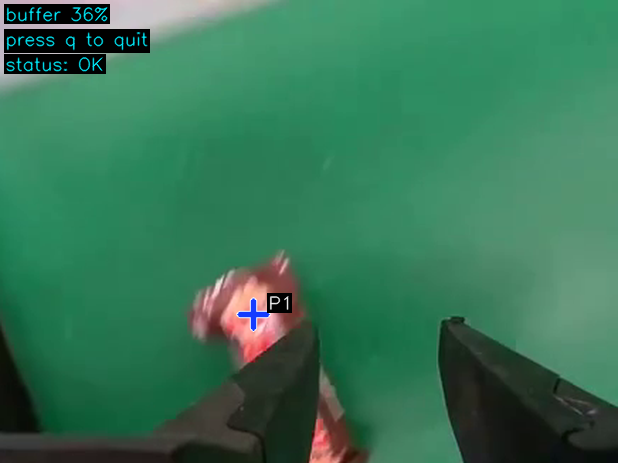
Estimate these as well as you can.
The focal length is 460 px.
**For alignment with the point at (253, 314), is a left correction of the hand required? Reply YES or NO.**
YES.

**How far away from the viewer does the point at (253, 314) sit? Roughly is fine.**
From the viewpoint of this photo, the point at (253, 314) is 17 cm away.

